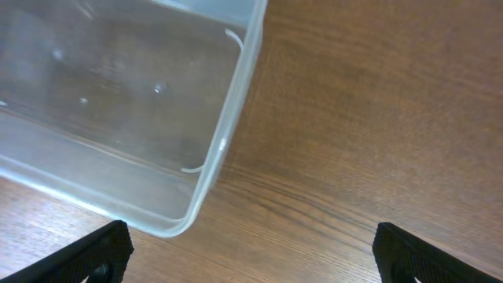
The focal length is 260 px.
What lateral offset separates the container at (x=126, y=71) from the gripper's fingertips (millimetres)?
left by 132
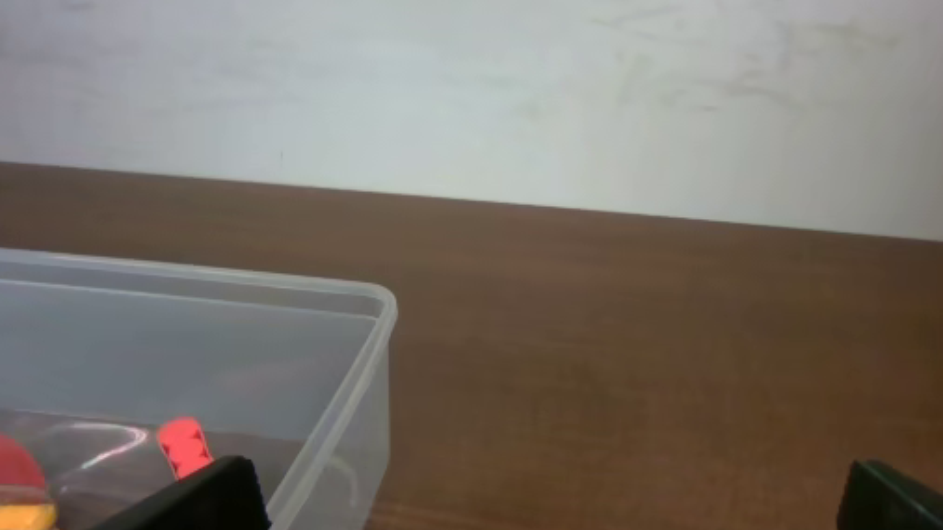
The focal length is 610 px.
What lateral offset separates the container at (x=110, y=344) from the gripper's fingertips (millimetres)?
left by 228
